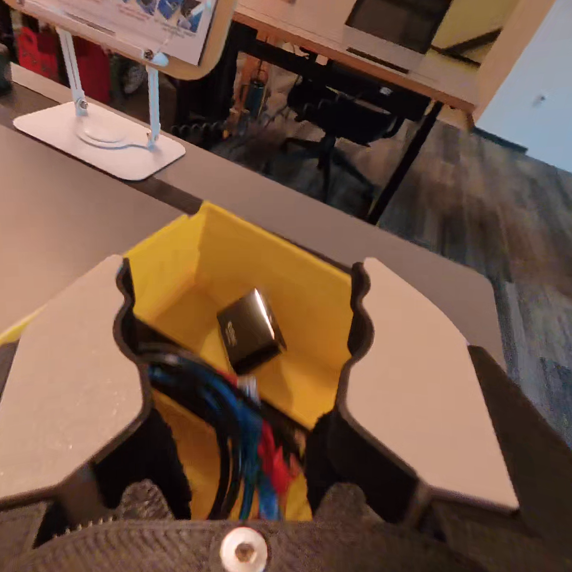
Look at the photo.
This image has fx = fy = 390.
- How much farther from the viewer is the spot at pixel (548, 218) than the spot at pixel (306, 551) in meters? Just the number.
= 3.06
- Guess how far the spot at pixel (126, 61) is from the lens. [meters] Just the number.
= 2.36
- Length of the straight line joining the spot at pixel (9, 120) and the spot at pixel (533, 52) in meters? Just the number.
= 4.57
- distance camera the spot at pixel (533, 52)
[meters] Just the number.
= 3.80
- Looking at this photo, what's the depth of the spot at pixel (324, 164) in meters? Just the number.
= 2.30
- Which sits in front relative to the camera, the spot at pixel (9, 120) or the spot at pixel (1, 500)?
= spot at pixel (1, 500)
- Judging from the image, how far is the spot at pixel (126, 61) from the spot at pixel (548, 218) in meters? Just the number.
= 3.13
